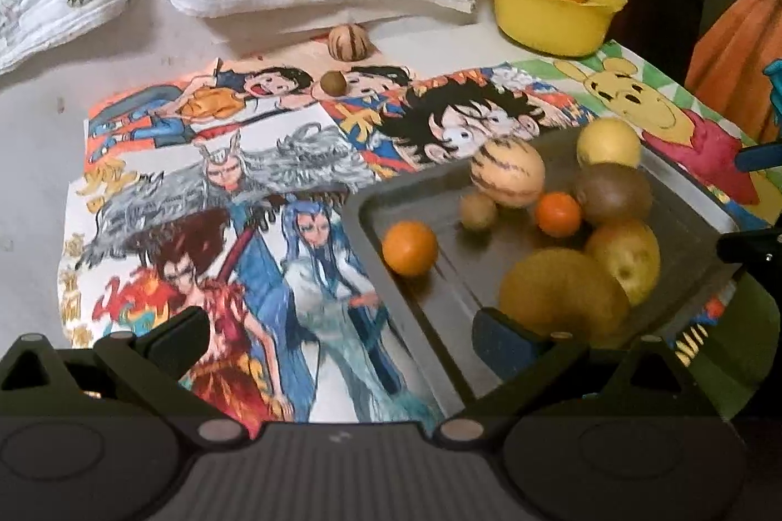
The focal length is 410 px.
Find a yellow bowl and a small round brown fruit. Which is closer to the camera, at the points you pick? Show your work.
Yellow bowl: at (558, 26), depth ≈ 44.9 cm
Small round brown fruit: at (477, 209), depth ≈ 26.3 cm
Compare the depths: 26.3 < 44.9
Closer to the camera: small round brown fruit
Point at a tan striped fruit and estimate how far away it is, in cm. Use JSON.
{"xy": [505, 167], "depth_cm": 25.9}
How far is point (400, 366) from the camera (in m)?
0.207
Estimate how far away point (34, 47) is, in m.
0.332
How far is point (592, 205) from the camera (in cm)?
24.1
